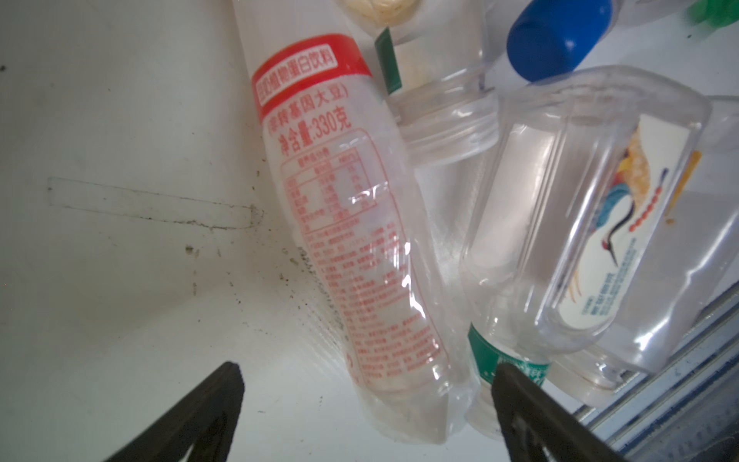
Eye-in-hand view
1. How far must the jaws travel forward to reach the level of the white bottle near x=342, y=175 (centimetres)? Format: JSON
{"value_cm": 1.7}
